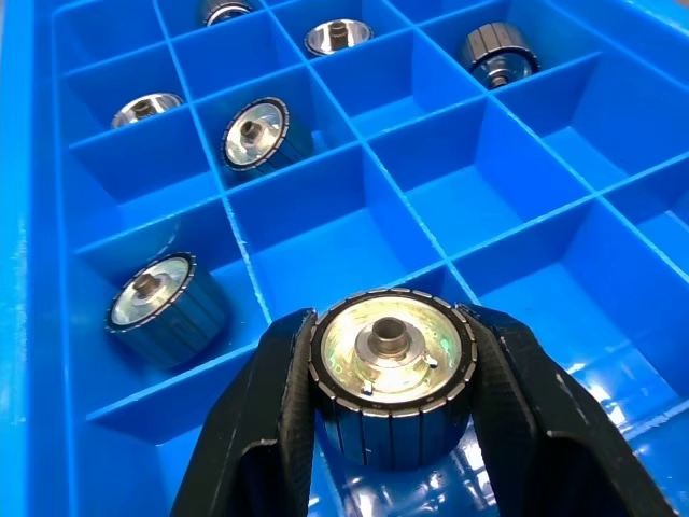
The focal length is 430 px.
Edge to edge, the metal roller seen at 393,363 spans 3.4 cm.
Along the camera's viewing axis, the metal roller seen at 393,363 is 9.1 cm out.
